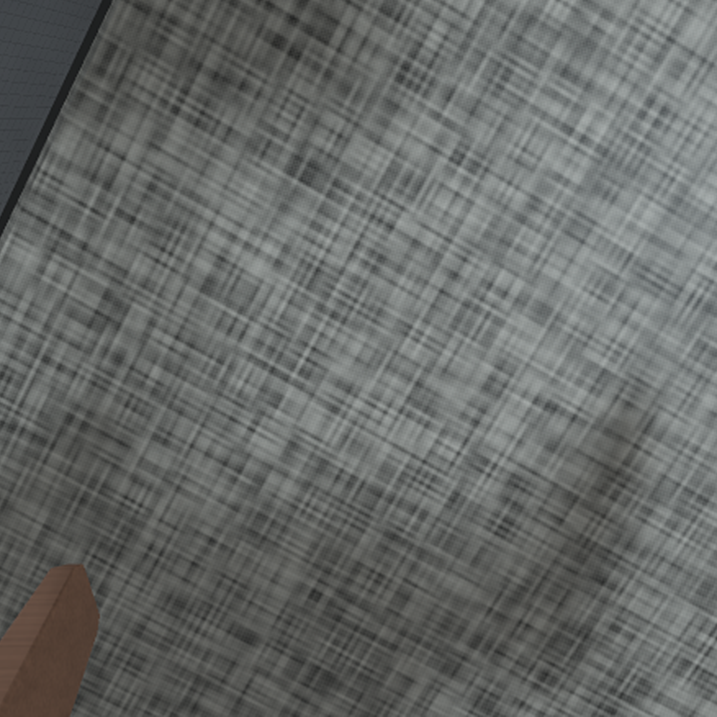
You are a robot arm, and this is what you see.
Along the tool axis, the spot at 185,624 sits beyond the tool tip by five centimetres.
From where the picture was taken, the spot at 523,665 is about nineteen centimetres away.
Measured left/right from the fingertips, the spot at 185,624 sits six centimetres to the left.
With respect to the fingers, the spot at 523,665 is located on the right.
